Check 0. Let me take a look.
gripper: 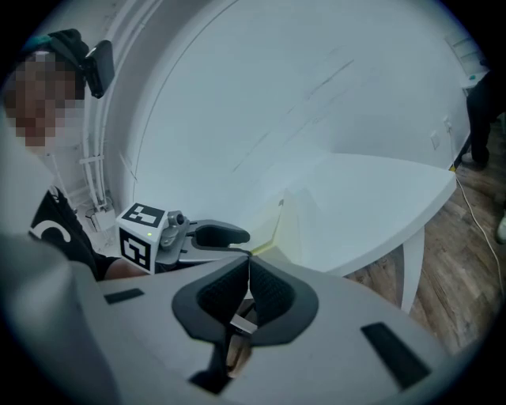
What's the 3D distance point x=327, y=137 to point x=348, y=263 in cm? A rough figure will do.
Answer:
roughly 64 centimetres
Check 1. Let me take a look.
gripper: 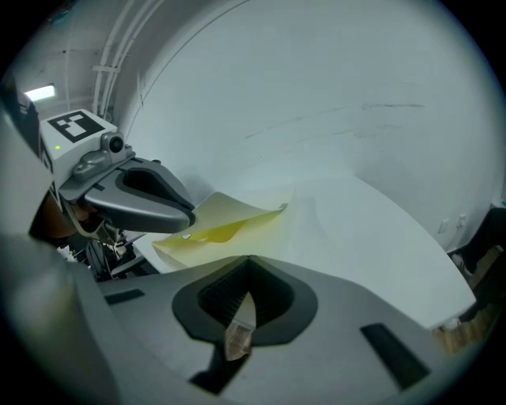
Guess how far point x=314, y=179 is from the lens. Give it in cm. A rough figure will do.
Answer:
Its depth is about 56 centimetres.
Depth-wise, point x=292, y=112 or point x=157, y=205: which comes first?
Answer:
Going with point x=157, y=205.
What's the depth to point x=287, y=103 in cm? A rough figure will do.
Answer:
Approximately 47 centimetres.
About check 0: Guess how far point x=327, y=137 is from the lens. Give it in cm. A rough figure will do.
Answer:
Point x=327, y=137 sits about 53 centimetres away.
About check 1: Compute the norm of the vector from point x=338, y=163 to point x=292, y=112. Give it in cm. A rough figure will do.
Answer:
The distance is about 33 centimetres.
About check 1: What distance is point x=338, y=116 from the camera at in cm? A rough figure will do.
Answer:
Somewhere near 40 centimetres.
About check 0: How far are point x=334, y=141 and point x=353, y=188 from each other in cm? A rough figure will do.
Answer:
About 47 centimetres.
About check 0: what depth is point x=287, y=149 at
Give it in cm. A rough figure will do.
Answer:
62 centimetres, roughly.
